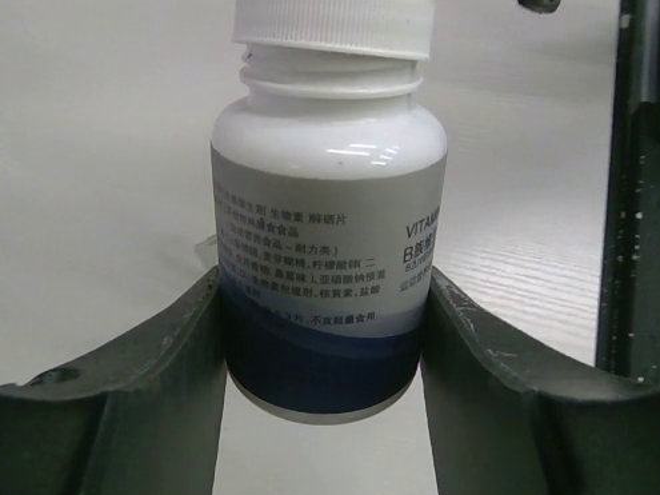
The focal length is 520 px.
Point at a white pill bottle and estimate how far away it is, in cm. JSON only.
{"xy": [328, 159], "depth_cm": 9.2}
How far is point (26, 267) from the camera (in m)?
0.402
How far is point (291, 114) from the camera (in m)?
0.096
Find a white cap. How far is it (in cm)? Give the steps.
Pixel: (291, 11)
Edges: (237, 5), (432, 24)
Size in the image = √((432 - 237)² + (24 - 5)²) = 196 px
Real size ≈ 3.6 cm
Distance = focal length · real size / size in the image = 520 · 3.6 / 196 = 9.6 cm
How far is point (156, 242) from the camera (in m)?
0.401
